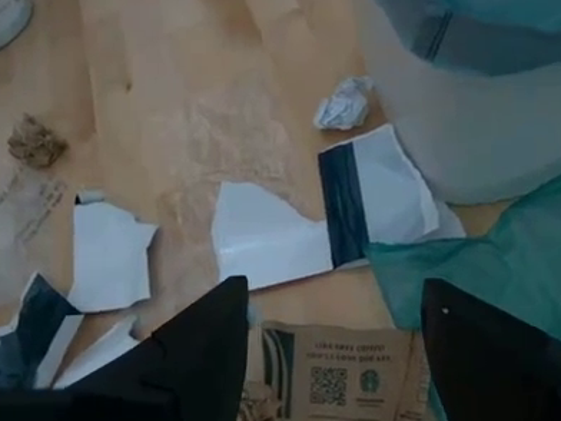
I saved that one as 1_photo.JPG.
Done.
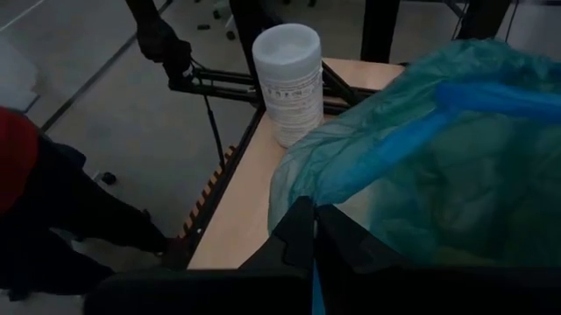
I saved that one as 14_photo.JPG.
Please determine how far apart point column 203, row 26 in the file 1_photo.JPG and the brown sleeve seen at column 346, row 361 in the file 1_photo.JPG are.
13.7 in

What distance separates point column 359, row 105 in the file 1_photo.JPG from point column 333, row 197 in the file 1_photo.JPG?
3.0 in

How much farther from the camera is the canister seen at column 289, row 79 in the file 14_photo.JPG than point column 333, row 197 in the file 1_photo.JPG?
4.2 in

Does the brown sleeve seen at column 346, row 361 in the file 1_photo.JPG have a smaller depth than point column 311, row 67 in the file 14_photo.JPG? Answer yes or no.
yes

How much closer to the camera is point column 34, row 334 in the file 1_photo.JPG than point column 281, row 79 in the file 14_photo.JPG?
4.2 in

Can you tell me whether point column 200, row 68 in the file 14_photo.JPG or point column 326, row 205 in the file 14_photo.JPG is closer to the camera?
point column 326, row 205 in the file 14_photo.JPG

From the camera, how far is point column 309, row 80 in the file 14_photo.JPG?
18.1 in

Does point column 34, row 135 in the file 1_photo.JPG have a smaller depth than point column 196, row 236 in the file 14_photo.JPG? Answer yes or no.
yes

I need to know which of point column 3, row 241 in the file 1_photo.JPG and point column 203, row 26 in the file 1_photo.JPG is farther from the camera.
point column 203, row 26 in the file 1_photo.JPG

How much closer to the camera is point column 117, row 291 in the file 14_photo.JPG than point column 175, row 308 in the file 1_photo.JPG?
11.8 in

